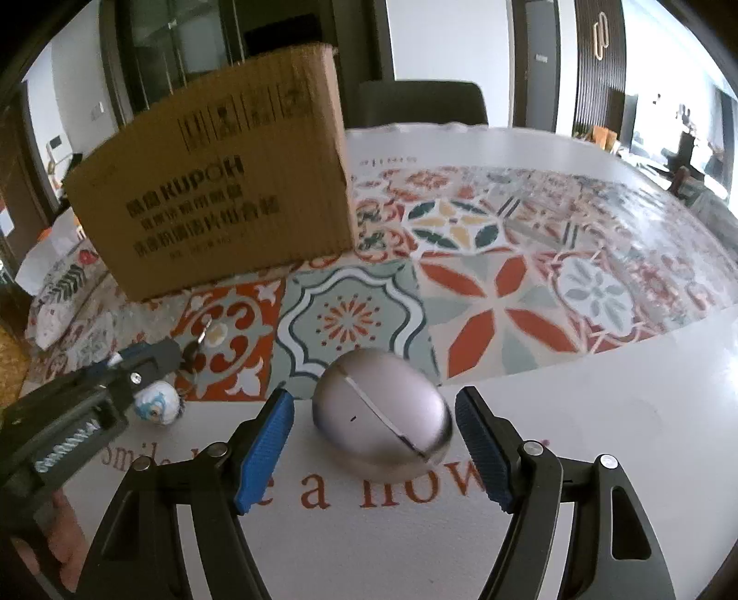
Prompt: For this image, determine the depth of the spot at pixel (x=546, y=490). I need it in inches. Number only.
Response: 2.0

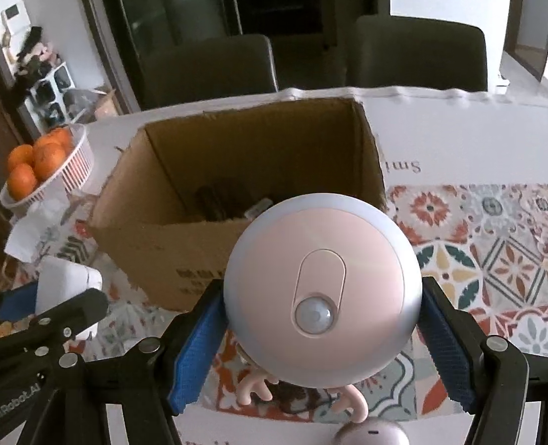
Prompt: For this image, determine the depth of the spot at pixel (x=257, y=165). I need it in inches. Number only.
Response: 13.2

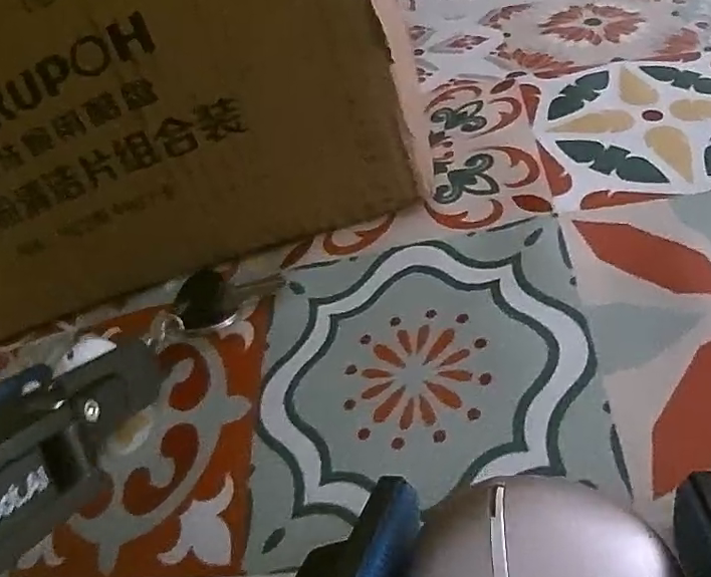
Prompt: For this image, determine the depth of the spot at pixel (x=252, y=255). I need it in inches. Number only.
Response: 8.5

